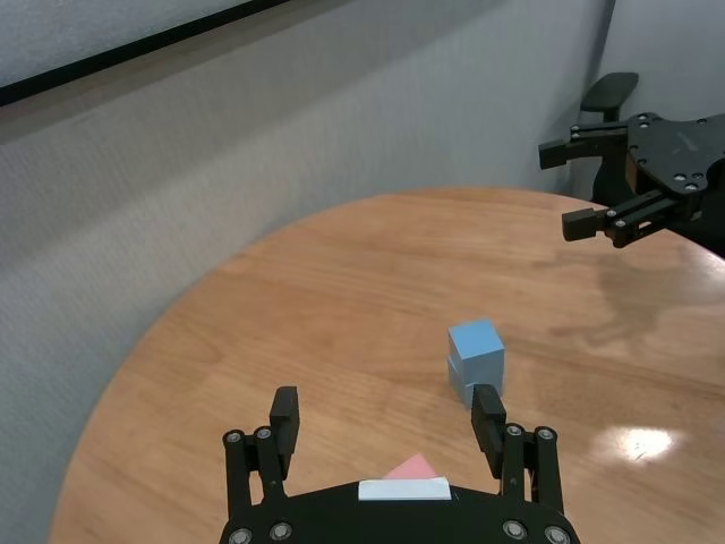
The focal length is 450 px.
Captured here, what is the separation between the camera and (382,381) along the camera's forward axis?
36.7 cm

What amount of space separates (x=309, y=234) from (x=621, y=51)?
106.8 cm

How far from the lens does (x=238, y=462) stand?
132 millimetres

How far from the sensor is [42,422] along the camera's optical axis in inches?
17.47

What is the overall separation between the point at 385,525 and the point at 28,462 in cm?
50.1

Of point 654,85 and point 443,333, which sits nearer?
point 443,333

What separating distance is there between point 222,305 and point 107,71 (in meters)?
0.242

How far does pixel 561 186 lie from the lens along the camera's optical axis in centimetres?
136.9

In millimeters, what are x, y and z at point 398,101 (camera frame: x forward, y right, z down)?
(679, 63, -268)

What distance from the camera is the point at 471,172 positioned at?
36.34 inches

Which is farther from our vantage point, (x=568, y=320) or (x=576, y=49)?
(x=576, y=49)

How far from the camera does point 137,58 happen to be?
0.398 metres

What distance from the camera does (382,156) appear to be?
2.282 feet

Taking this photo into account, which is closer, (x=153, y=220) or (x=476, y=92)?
(x=153, y=220)

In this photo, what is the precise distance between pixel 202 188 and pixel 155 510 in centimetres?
31.7

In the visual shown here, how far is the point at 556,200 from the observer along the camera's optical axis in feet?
1.672

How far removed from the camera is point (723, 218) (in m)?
0.893

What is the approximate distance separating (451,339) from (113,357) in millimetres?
371

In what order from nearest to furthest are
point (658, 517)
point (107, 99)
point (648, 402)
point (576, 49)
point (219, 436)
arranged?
point (658, 517), point (648, 402), point (219, 436), point (107, 99), point (576, 49)

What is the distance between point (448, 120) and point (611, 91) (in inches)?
21.98

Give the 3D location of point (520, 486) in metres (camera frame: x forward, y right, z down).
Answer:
(0.121, 0.045, 0.057)

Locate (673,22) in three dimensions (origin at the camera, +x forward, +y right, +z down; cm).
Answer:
(103.3, 74.0, -59.6)

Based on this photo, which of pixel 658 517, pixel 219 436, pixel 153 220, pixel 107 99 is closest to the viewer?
pixel 658 517
